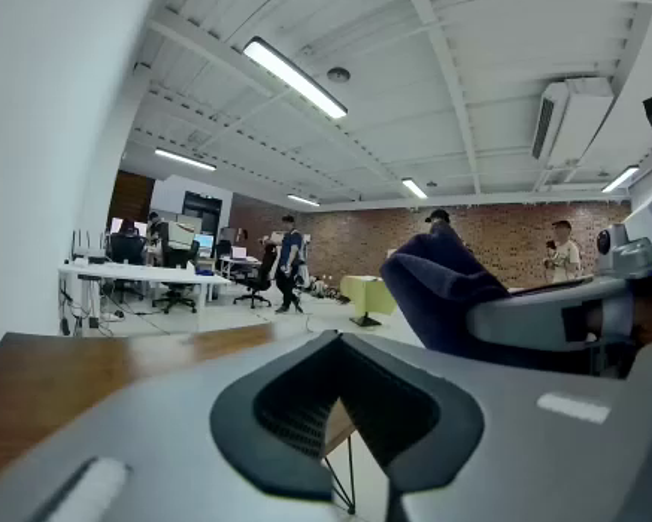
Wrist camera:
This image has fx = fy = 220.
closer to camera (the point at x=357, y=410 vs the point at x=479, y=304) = The point at x=357, y=410
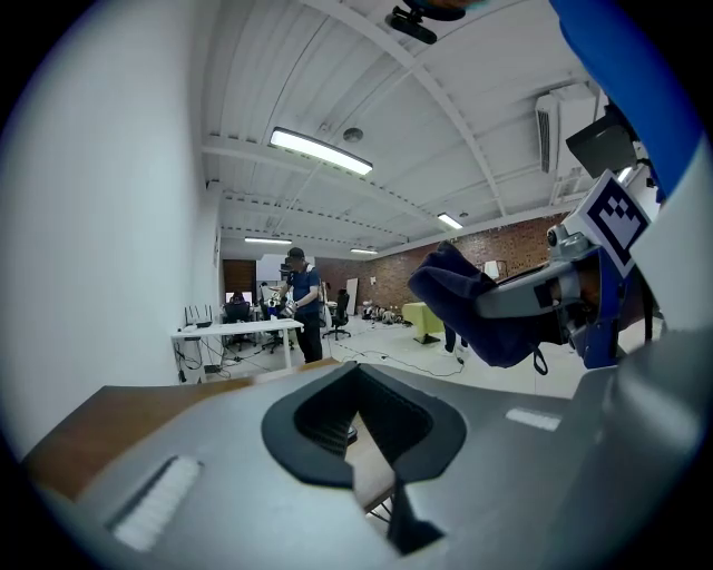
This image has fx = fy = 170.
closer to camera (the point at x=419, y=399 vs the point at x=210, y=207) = The point at x=419, y=399
